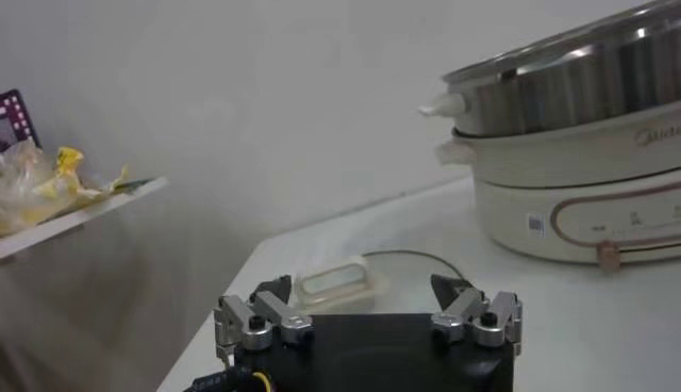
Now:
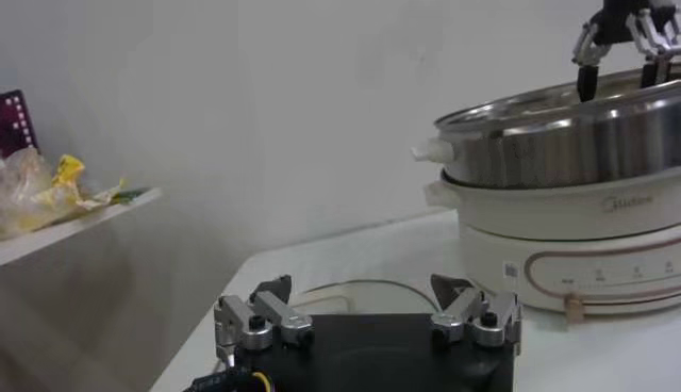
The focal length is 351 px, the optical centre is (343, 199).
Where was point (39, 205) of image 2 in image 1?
[41, 196]
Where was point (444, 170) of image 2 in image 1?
[455, 128]
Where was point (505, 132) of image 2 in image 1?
[519, 71]
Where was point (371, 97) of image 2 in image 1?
[373, 65]
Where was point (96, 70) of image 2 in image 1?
[90, 63]
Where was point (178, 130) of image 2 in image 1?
[178, 118]
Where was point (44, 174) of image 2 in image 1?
[43, 165]
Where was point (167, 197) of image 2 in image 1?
[174, 187]
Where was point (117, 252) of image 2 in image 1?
[130, 247]
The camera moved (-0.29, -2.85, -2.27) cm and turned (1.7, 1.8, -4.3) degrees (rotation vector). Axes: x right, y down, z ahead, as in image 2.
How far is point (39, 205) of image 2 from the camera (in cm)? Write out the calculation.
Match in image 1: (41, 196)
Lens distortion: small
With the camera's turn undone = (41, 196) rotated by (-1.7, -1.8, 4.3) degrees = (22, 183)
Parallax in y = 183 - 205 = -22 px
Pixels from centre = 183 - 199 = -16 px
Depth = (focal length * move down - pixels from centre * move ahead) / parallax = (351 * (-2.85) - (-16) * (-2.27)) / (-22) = (-1000.35 - 36.32) / (-22) = -1036.67 / (-22) = 47.1 cm
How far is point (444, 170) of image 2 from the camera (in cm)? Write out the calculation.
Match in image 1: (455, 128)
Lens distortion: small
With the camera's turn undone = (455, 128) rotated by (-1.7, -1.8, 4.3) degrees = (447, 147)
Parallax in y = 147 - 170 = -23 px
Pixels from centre = 147 - 199 = -52 px
Depth = (focal length * move down - pixels from centre * move ahead) / parallax = (351 * (-2.85) - (-52) * (-2.27)) / (-23) = (-1000.35 - 118.04) / (-23) = -1118.39 / (-23) = 48.6 cm
